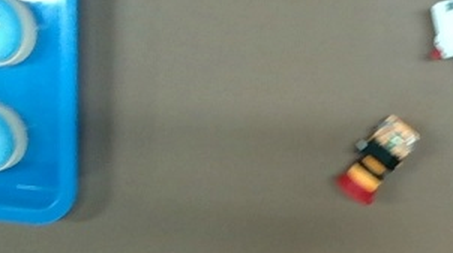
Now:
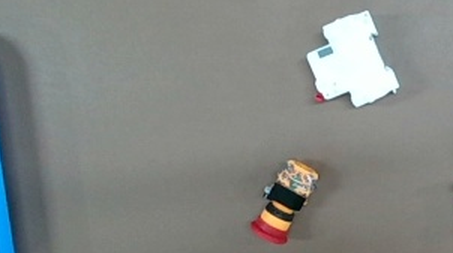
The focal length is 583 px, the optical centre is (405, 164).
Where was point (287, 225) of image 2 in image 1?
[374, 186]
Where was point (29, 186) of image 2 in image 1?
[98, 102]
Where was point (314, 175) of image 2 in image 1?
[414, 136]
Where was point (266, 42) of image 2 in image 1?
out of view
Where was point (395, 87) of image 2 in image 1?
out of view
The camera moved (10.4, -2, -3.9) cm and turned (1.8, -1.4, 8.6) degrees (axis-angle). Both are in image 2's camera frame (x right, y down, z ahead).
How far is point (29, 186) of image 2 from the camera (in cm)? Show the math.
Same point in image 1: (98, 102)
Lens distortion: too large to triangulate
Depth ≈ 57.0 cm
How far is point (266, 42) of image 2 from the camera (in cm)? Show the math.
Same point in image 1: out of view, so can't triangulate
Depth ≈ 54.5 cm
